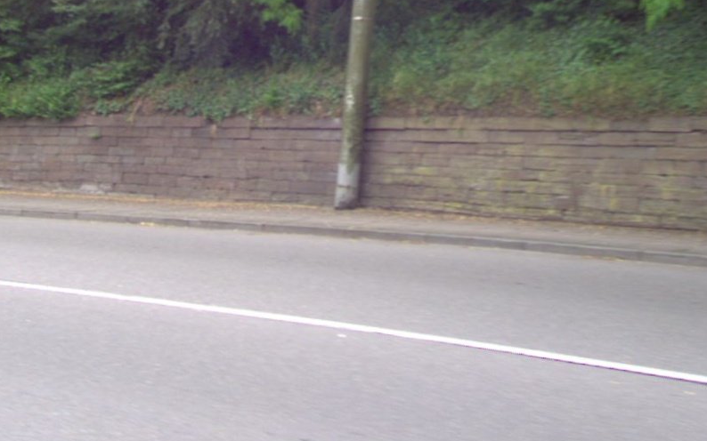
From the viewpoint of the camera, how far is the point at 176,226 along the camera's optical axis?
42.7 ft

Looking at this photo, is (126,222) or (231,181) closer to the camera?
(126,222)

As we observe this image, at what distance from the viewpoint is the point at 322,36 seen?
1693 cm

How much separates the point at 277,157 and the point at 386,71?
8.17 feet

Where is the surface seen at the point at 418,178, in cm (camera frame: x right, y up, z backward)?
(105, 69, -1476)

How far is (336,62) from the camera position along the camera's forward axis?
53.5 feet

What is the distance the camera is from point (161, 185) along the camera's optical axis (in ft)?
56.0

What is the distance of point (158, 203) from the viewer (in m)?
16.4

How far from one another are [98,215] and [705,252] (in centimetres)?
861

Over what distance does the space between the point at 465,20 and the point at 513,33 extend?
115 cm

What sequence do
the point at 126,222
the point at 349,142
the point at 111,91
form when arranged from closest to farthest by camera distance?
the point at 126,222 → the point at 349,142 → the point at 111,91

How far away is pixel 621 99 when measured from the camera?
13.1 meters

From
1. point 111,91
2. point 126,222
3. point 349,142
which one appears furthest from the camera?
point 111,91

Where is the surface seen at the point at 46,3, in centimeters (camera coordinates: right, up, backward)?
(-691, 476, -1921)

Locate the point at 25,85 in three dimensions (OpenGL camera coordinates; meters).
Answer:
(-7.21, 2.86, -18.79)

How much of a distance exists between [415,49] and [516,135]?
2.87 metres

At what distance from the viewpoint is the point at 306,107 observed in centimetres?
1586

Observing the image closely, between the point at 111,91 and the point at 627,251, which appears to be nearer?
the point at 627,251

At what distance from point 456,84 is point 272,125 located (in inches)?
140

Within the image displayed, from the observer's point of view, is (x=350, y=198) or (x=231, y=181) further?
(x=231, y=181)

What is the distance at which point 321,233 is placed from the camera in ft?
39.3

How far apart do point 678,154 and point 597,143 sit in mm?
1123

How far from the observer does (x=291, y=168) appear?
15.9 m
